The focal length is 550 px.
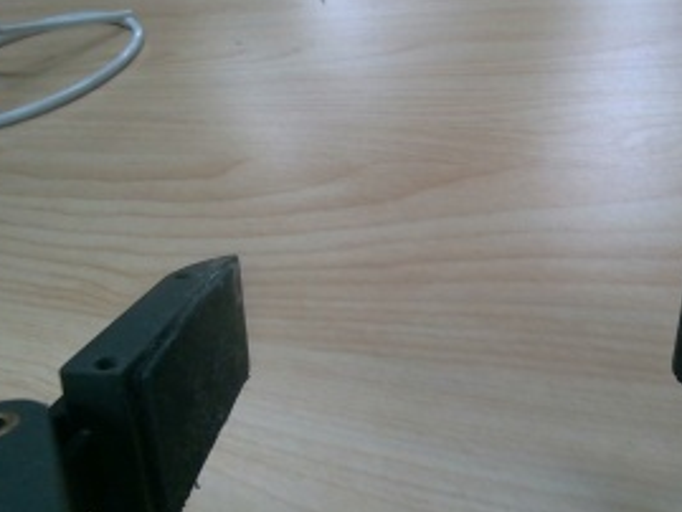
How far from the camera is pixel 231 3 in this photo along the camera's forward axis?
0.369 metres

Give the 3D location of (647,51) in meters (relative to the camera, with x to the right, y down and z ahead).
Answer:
(0.135, -0.090, 0.227)

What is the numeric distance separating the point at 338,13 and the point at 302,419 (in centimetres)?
25.3

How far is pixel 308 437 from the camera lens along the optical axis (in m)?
0.143

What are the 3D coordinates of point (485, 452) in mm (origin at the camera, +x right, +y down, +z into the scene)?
(35, 47, 128)

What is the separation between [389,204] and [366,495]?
10.1 cm

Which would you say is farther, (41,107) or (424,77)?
(41,107)

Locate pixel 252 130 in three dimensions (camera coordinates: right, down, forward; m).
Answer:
(-0.038, -0.056, 0.252)

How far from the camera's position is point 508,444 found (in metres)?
0.128

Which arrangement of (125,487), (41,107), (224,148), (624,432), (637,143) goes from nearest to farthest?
(125,487)
(624,432)
(637,143)
(224,148)
(41,107)

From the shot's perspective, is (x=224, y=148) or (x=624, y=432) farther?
(x=224, y=148)

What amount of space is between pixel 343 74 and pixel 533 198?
129 mm

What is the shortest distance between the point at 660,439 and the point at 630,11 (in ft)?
0.733

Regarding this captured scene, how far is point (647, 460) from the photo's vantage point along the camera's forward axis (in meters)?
0.117

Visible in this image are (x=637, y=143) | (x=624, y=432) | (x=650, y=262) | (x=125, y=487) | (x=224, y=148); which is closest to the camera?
(x=125, y=487)

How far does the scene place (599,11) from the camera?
260mm

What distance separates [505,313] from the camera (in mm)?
153

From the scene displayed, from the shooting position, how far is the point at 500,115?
0.218 m

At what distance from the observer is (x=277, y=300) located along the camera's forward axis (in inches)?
7.02

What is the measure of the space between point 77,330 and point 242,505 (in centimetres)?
8.8

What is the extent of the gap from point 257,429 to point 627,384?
3.78 inches

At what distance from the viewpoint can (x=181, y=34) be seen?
0.349 metres
